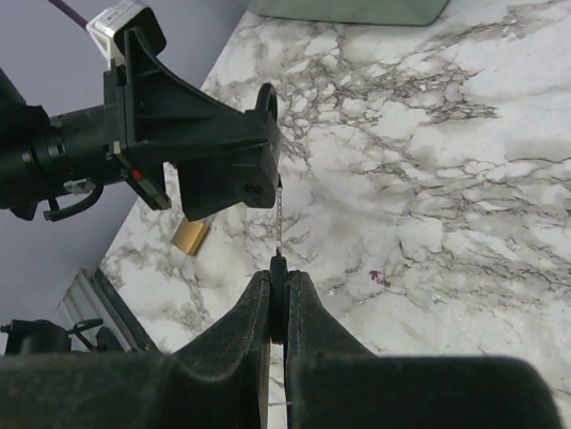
For this image, is the spot at 140,299 less than 10 inches away from the camera?
No.
Which would the camera see as farther away: the spot at 258,178 or the spot at 226,53?
the spot at 226,53
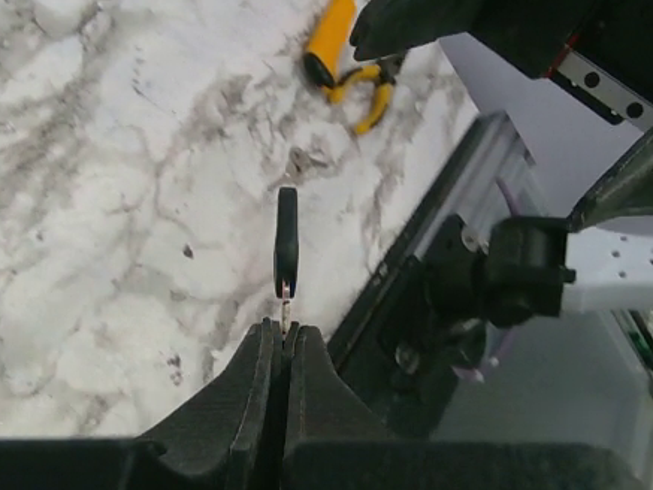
For this image, is the spot at 178,75 less than 30 inches away from the camera?
Yes.
Which would the camera see as farther away: the spot at 245,165 or the spot at 384,191?
the spot at 384,191
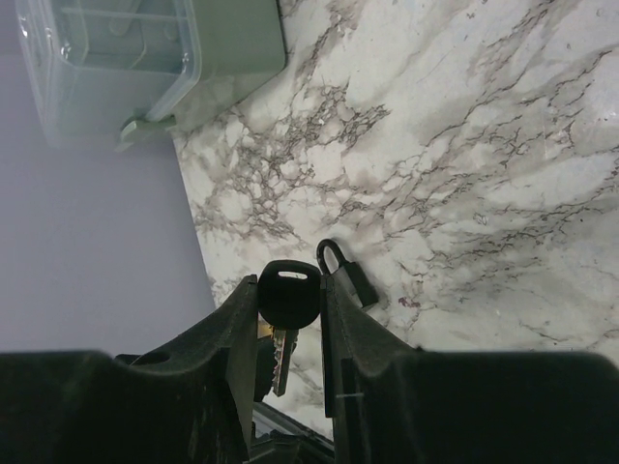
For this image, is the spot at 518,234 less than 19 inches away from the camera?
Yes.
Which would the camera see as farther away: the spot at 448,233 or the spot at 128,276?
the spot at 128,276
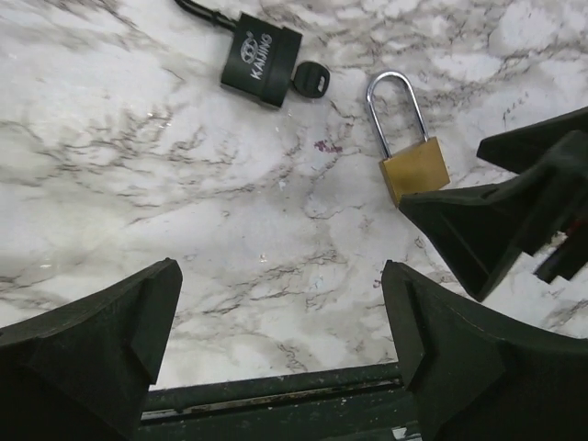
For this image, is the spot at 498,23 less than 20 inches away from the camera?
Yes.
Which would the camera see as farther away: the spot at 151,215 or the spot at 424,185?
the spot at 424,185
